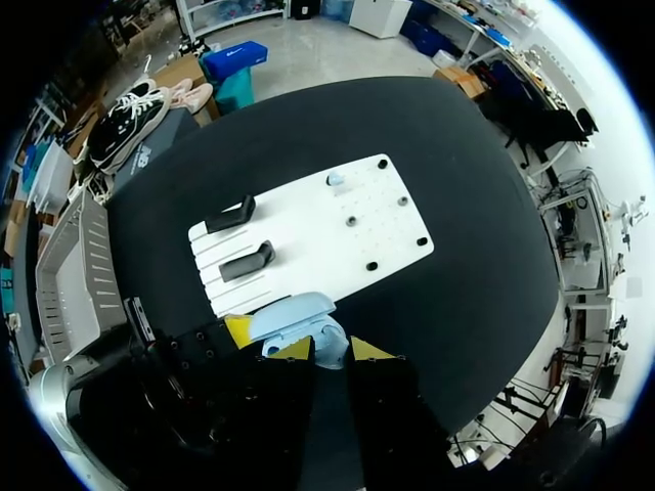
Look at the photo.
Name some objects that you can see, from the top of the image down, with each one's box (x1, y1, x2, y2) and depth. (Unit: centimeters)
- pink shoe: [170, 83, 213, 115]; 47.4 cm
- white plastic board: [188, 154, 434, 317]; 26.2 cm
- black plastic handle: [206, 194, 256, 233]; 23.0 cm
- black plastic handle: [219, 241, 275, 282]; 21.6 cm

